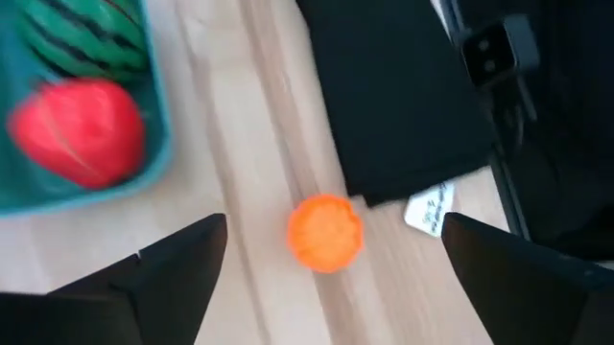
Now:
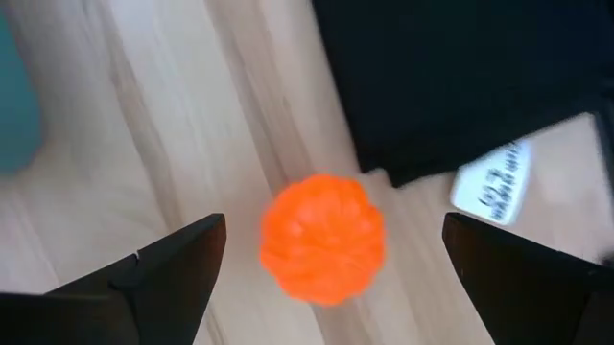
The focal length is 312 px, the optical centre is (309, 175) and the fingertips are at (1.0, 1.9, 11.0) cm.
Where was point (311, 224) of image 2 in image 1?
[318, 221]
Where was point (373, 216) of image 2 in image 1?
[356, 220]
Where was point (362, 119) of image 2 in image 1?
[351, 165]
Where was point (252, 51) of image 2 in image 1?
[289, 125]
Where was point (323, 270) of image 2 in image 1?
[325, 250]
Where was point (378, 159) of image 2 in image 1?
[359, 189]
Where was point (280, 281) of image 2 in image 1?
[300, 255]
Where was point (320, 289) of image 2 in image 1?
[322, 261]
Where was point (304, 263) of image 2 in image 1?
[313, 245]
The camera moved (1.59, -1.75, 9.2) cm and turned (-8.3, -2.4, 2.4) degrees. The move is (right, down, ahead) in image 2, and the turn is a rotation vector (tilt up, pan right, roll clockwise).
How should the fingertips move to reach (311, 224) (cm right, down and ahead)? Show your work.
Match in image 1: (318, 221)
Lens distortion: small
With the camera's turn undone = (318, 221) rotated by (8.3, 2.4, -2.4) degrees = (332, 175)
Disparity in y = 175 - 224 = -49 px
Pixels from centre = 175 - 175 = 0 px
Depth = (focal length * move down - pixels from centre * move ahead) / disparity = (312 * (-1.75) - 0 * 9.2) / (-49) = (-546 - 0) / (-49) = -546 / (-49) = 11.1 cm
Right of the camera = (x - centre x) * depth / focal length = (311 - 309) * 11.1 / 312 = 0.1 cm
Down from the camera = (y - centre y) * depth / focal length = (224 - 175) * 11.1 / 312 = 1.7 cm
Offset = (right, down, depth) - fingertips = (0.1, 1.7, 11.1) - (1.0, 1.9, 11.0) = (-0.9, -0.2, 0.1) cm
Would closing now pinch that exact spot? yes
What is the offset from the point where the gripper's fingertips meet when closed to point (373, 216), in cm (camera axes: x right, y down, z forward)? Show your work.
Match in image 1: (356, 220)
Lens distortion: small
With the camera's turn undone = (356, 220) rotated by (8.3, 2.4, -2.4) degrees = (370, 172)
Disparity in y = 172 - 216 = -44 px
Pixels from centre = 172 - 175 = -3 px
Depth = (focal length * move down - pixels from centre * move ahead) / disparity = (312 * (-1.75) - (-3) * 9.2) / (-44) = (-546 - (-27.6)) / (-44) = -518.4 / (-44) = 11.8 cm
Right of the camera = (x - centre x) * depth / focal length = (373 - 309) * 11.8 / 312 = 2.4 cm
Down from the camera = (y - centre y) * depth / focal length = (216 - 175) * 11.8 / 312 = 1.6 cm
Offset = (right, down, depth) - fingertips = (2.4, 1.6, 11.8) - (1.0, 1.9, 11.0) = (1.4, -0.3, 0.8) cm
Would closing now pinch that exact spot? maybe
